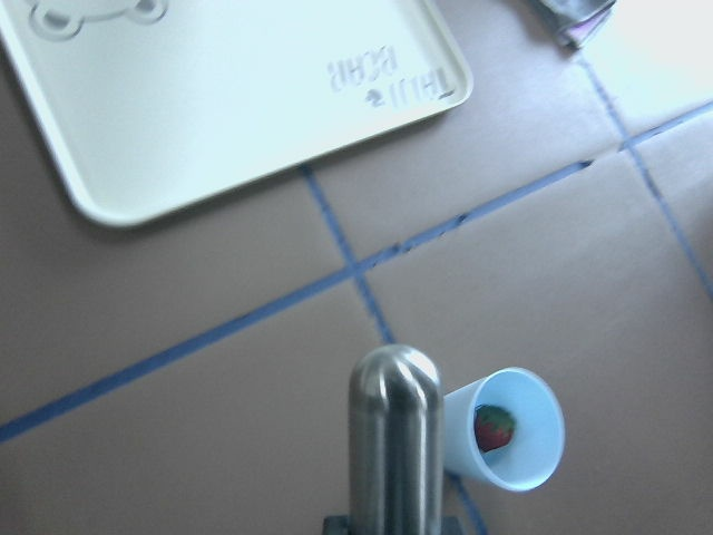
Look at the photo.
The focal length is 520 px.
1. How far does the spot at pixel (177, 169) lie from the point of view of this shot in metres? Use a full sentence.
In this image, the depth of the spot at pixel (177, 169) is roughly 0.377 m.
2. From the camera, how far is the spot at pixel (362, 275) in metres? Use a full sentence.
In camera coordinates, the spot at pixel (362, 275) has a depth of 0.413 m.
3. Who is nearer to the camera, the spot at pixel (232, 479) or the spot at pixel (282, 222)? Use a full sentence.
Between the spot at pixel (232, 479) and the spot at pixel (282, 222), the one more in the foreground is the spot at pixel (232, 479).
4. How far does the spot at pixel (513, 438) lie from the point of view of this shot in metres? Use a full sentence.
The spot at pixel (513, 438) has a depth from the camera of 0.392 m.
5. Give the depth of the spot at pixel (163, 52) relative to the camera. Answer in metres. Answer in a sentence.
The distance between the camera and the spot at pixel (163, 52) comes out to 0.396 m.
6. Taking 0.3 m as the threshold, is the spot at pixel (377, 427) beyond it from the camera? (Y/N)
N
